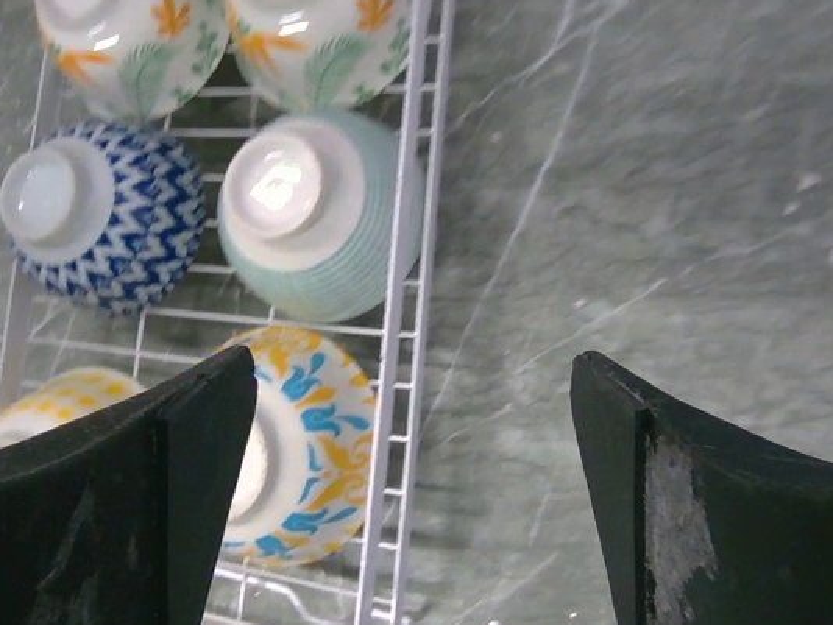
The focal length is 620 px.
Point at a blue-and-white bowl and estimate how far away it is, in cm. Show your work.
Location: (103, 214)
Endpoints: (72, 299), (130, 126)
Span in the image = √((130 − 72)² + (299 − 126)²) = 182 px
Actual span ≈ 9.8 cm
Depth = focal length × actual span / span in the image = 620 × 9.8 / 182 = 33.4 cm
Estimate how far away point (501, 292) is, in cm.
34.5
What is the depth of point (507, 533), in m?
0.329
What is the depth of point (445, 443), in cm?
34.3
